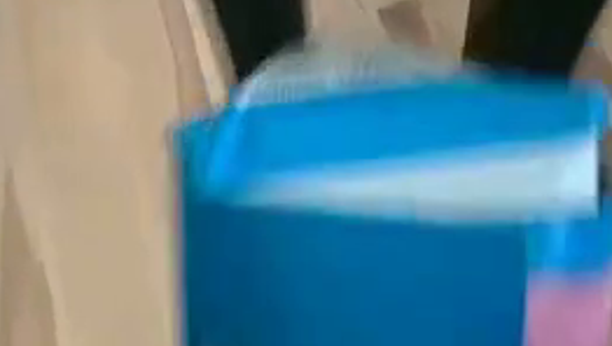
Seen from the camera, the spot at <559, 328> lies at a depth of 6.4 cm.
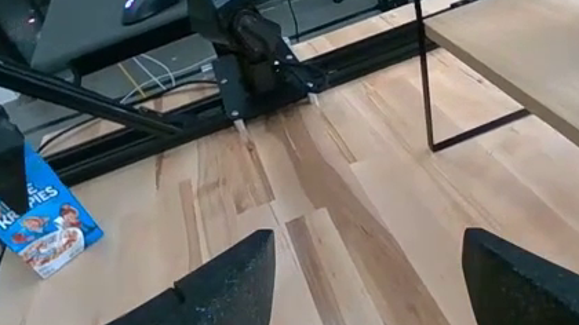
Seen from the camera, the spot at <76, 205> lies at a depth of 50.3 cm.
